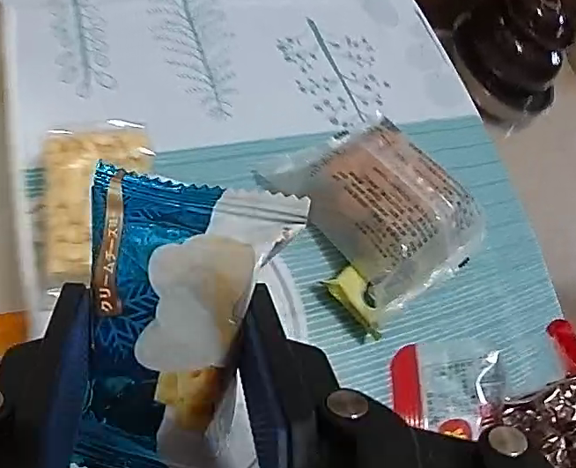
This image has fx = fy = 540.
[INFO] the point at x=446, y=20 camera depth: 54.8 in
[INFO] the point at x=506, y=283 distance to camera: 14.8 in
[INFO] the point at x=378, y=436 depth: 3.0 in
